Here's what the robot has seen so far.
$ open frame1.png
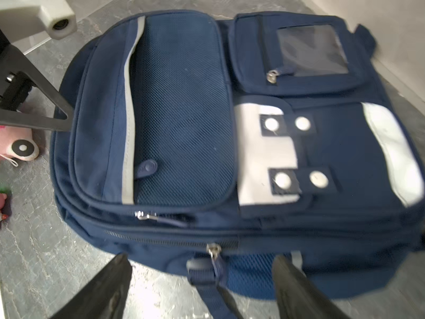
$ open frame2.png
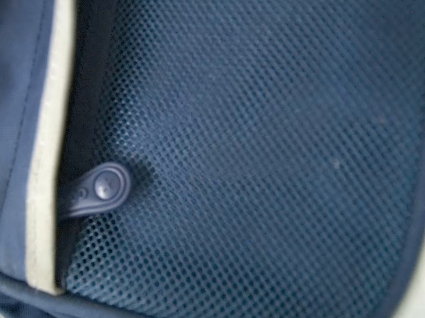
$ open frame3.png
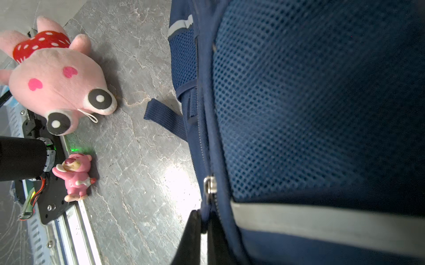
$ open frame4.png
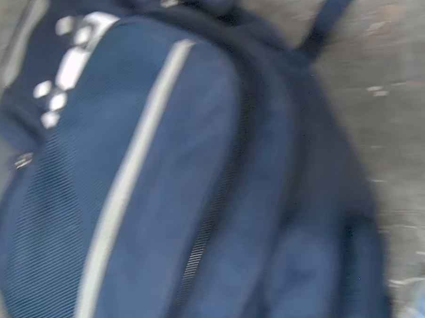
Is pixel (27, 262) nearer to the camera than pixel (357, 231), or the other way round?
pixel (357, 231)

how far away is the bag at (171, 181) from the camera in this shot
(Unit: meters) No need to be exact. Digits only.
0.19

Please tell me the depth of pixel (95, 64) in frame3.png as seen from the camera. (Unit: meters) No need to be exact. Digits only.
0.23

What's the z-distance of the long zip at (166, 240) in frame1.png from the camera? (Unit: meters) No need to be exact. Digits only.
0.16

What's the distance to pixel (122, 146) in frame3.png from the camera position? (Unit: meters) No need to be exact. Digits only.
0.23

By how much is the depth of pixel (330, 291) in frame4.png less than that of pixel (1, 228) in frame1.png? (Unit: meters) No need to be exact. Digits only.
0.11

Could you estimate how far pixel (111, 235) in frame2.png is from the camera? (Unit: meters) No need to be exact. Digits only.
0.07

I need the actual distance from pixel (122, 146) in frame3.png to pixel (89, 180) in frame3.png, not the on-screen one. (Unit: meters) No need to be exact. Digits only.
0.07

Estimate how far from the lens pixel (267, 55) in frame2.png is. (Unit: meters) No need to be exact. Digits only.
0.07

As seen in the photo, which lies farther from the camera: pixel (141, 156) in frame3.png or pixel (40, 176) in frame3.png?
pixel (40, 176) in frame3.png

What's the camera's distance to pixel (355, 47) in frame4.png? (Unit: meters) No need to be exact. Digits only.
0.30

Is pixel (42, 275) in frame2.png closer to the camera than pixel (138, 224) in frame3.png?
yes

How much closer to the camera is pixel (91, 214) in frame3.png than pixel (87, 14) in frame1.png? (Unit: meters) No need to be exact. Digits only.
0.18

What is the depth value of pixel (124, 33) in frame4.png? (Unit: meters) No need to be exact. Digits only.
0.25

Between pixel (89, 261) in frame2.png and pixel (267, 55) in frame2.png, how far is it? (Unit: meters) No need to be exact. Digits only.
0.07

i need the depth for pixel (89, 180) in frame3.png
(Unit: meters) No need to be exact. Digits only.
0.23

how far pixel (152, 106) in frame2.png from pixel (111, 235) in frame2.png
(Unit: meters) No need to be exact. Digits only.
0.04

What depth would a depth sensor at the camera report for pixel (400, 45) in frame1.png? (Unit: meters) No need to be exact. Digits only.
0.30

